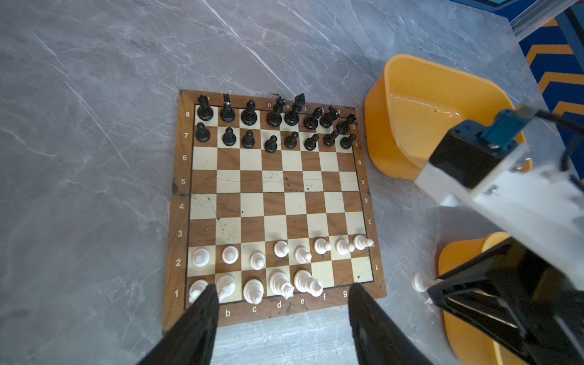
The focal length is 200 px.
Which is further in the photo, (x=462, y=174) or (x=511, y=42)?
(x=511, y=42)

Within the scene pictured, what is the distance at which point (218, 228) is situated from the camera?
21.5 centimetres

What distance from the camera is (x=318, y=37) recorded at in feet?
1.149

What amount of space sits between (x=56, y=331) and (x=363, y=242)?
0.995 ft

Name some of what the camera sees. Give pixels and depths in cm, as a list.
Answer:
- board [179, 221]: 20.8 cm
- worktop [94, 158]: 21.8 cm

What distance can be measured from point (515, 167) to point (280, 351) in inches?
9.53

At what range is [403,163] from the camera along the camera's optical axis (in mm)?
250

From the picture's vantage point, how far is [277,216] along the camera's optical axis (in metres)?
0.234

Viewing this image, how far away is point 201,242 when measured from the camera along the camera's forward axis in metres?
0.208

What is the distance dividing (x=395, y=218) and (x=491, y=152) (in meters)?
0.189

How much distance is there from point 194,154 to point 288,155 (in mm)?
109

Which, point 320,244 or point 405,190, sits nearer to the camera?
point 320,244

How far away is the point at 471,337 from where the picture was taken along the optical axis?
0.228 meters

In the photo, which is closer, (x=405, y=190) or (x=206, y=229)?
(x=206, y=229)

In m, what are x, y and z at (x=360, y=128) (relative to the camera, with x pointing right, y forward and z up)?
(0.117, 0.318, 0.073)

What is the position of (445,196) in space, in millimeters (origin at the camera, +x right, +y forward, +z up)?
(110, 140, -12)

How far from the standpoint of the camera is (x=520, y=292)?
0.386 ft

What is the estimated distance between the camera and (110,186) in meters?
0.215
